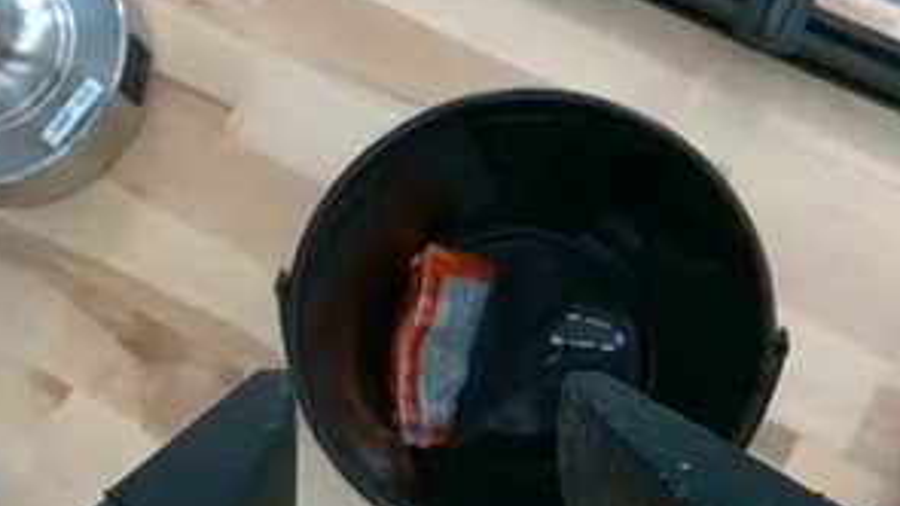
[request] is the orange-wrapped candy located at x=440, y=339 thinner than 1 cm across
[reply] No
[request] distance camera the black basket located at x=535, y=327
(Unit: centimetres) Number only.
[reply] 41.5
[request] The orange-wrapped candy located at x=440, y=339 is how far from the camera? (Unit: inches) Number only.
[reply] 15.9
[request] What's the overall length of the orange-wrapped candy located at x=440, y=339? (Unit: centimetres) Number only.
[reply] 8.0
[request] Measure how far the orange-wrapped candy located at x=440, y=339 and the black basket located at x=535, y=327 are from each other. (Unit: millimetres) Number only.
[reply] 42
